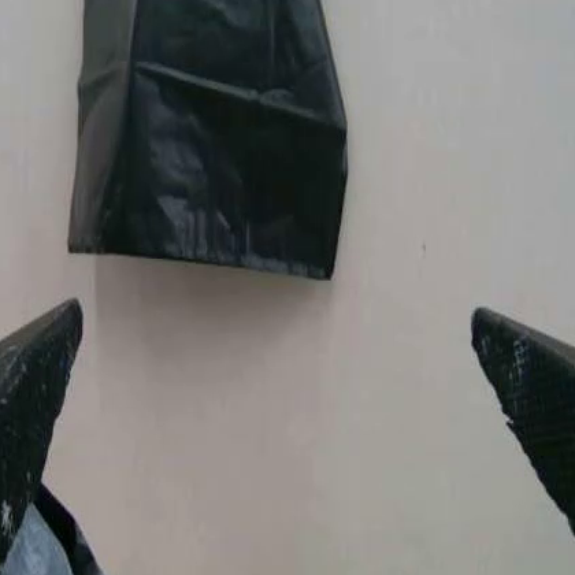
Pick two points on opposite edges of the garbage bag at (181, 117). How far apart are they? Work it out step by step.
Real span ≈ 24.7 cm
Edge pixels: (79, 111), (345, 128)
Span in the image = √((345 − 79)² + (128 − 111)²) = 267 px
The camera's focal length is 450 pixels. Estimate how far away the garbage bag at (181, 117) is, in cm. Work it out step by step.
Depth = focal length × real span ÷ span in the image = 450 × 24.7 ÷ 267 = 41.6 cm
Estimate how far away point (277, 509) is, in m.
0.498
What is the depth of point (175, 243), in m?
0.383
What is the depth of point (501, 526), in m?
0.454
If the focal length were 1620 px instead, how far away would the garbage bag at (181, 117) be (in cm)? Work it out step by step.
Depth = focal length × real span ÷ span in the image = 1620 × 24.7 ÷ 267 = 149.9 cm
